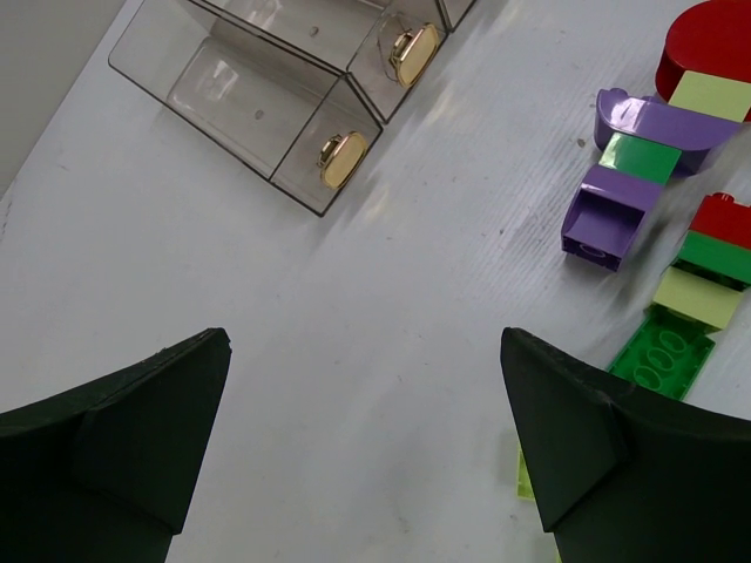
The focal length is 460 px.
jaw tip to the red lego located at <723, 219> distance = 18.4 cm
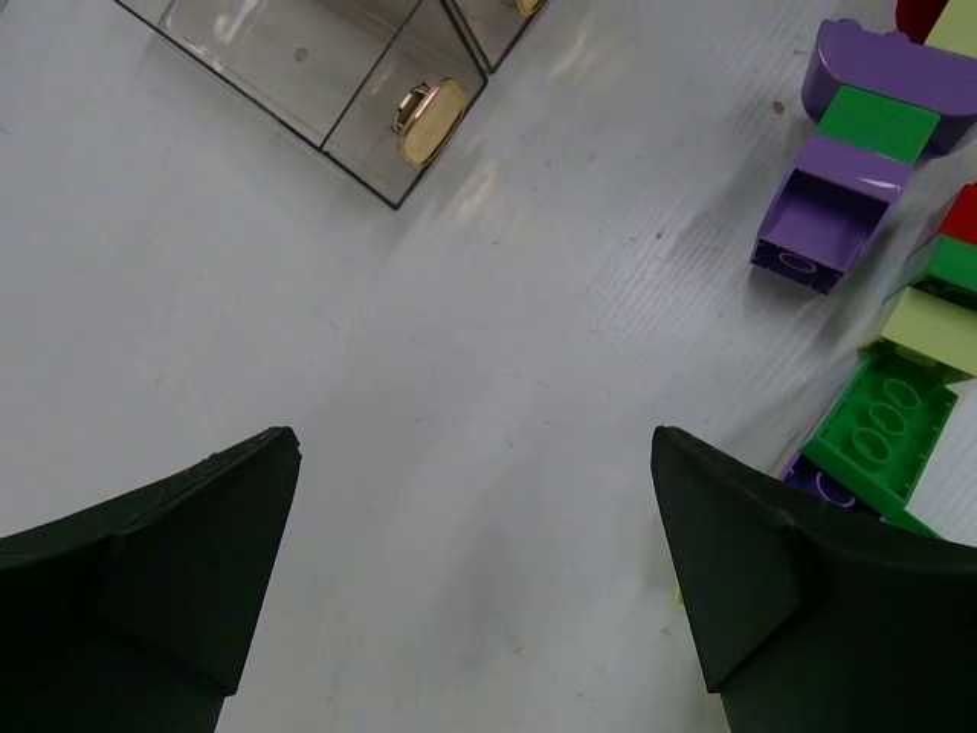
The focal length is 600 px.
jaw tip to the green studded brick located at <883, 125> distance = 16.8 cm
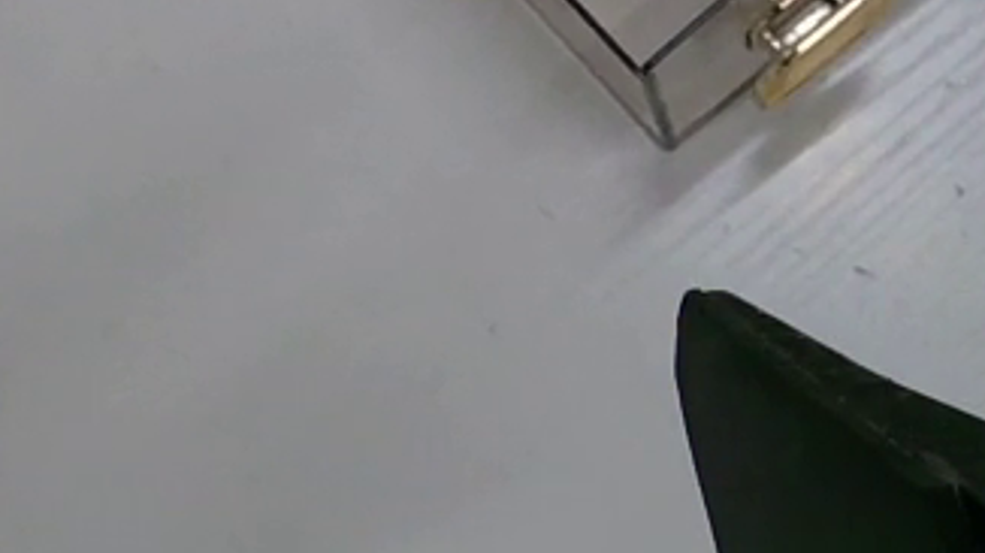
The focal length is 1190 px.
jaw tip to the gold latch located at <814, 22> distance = 16.5 cm
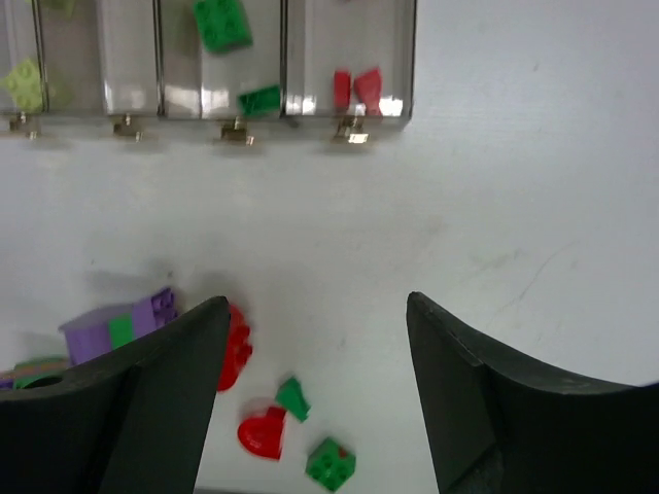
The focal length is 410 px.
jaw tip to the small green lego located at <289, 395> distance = 21.7 cm
